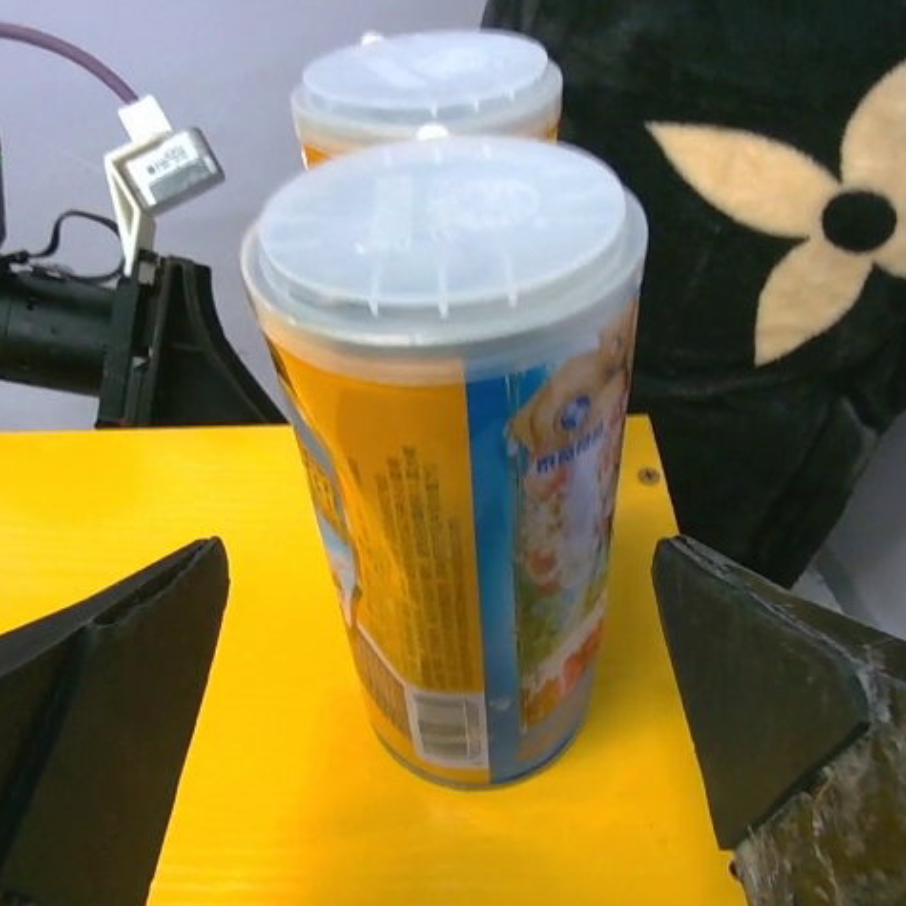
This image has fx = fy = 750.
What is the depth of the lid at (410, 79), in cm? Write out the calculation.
Real size ≈ 6.0 cm
Edge pixels: (301, 88), (555, 69)
Size in pixels = √((555 - 301)² + (88 - 69)²) = 255 px
Distance = focal length · real size / size in pixels = 750 · 6.0 / 255 = 17.6 cm
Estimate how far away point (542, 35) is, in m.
0.382
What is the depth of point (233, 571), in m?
0.252
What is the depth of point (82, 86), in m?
0.564
